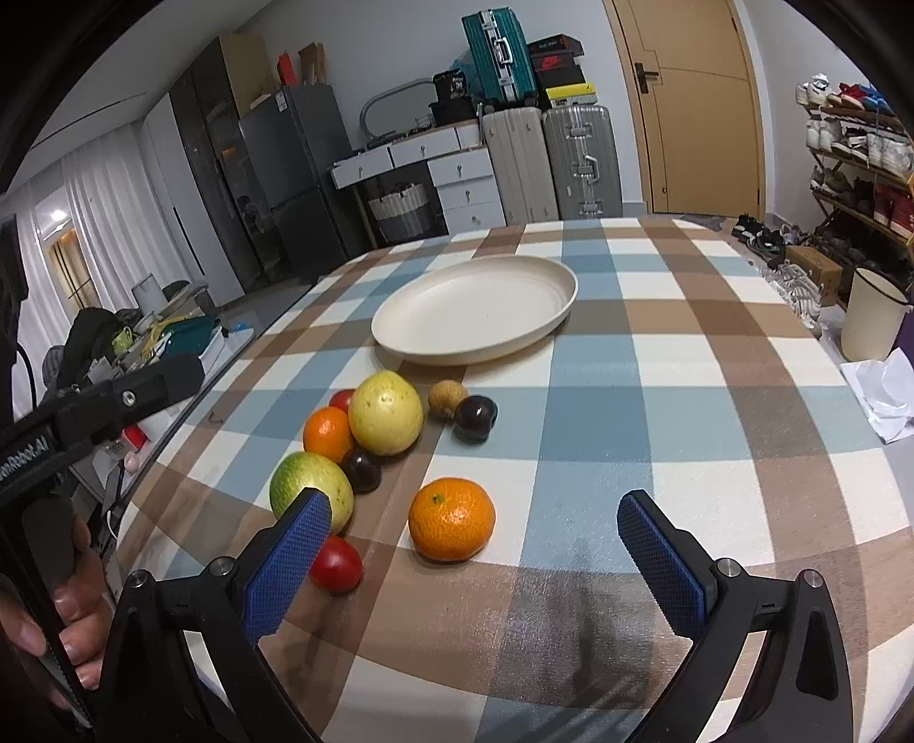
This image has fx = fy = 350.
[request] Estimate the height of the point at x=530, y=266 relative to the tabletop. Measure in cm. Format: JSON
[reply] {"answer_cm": 1.9}
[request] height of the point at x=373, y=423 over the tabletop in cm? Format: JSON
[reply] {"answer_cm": 3.7}
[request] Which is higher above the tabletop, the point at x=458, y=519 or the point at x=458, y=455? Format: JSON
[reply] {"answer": "point at x=458, y=519"}
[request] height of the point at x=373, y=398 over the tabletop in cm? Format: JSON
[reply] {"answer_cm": 4.6}
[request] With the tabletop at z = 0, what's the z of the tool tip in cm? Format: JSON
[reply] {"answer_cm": 5.3}
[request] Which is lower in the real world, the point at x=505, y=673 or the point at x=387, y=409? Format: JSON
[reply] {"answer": "point at x=505, y=673"}
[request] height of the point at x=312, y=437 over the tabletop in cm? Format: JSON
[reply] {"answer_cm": 3.6}
